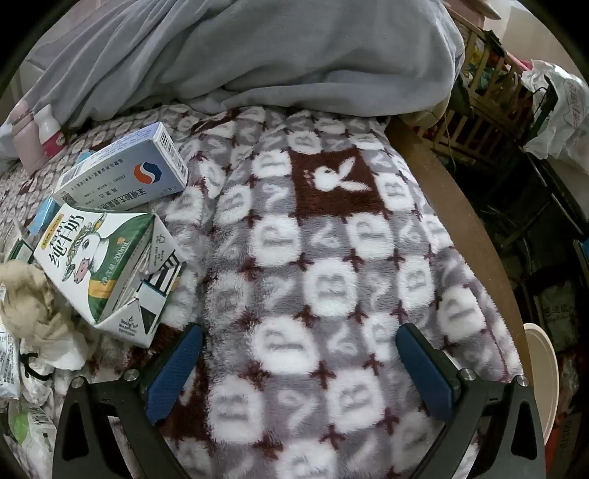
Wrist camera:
**Question:** what depth is the spot at (351,106) at
**Answer:** Around 15.0 cm.

**Question:** How far does the spot at (372,440) lie from the point of view of this shot?
**Answer:** Around 6.7 cm.

**Question:** Give an estimate of the distance between the spot at (271,76) and the spot at (321,123).
**Answer:** Around 6.2 cm.

**Question:** Between the spot at (335,450) and the spot at (321,123), what's closest to the camera?
**Answer:** The spot at (335,450).

**Question:** How far is the spot at (335,450) to the spot at (351,106)?
**Answer:** Around 21.9 cm.

